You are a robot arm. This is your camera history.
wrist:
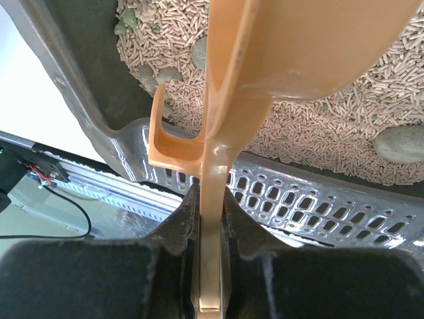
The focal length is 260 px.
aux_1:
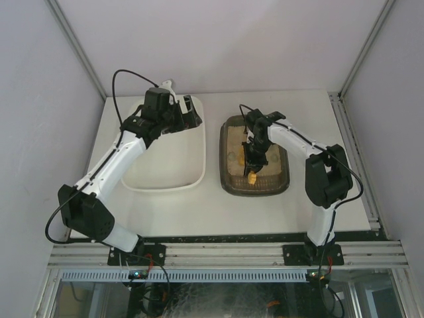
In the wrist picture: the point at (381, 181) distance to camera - 198 millimetres
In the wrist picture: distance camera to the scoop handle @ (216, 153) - 94 millimetres
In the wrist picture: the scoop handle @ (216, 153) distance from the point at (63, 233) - 1016 millimetres
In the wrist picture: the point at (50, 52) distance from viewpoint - 102 millimetres
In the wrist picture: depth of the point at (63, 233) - 914 millimetres
